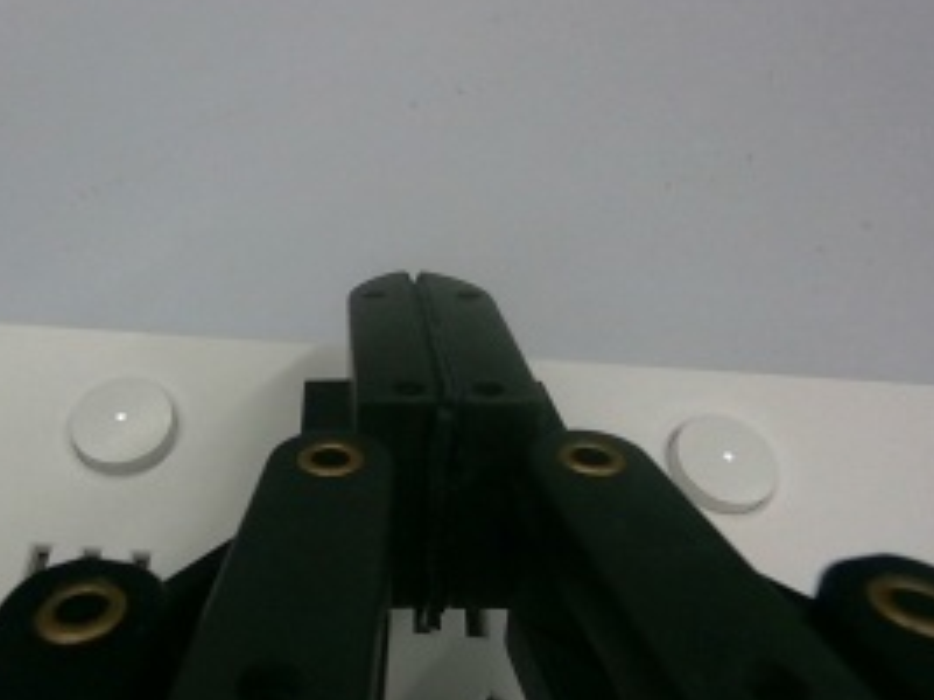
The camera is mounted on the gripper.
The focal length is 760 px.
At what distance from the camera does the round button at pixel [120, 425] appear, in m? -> 0.106
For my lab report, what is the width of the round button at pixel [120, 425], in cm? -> 1.5
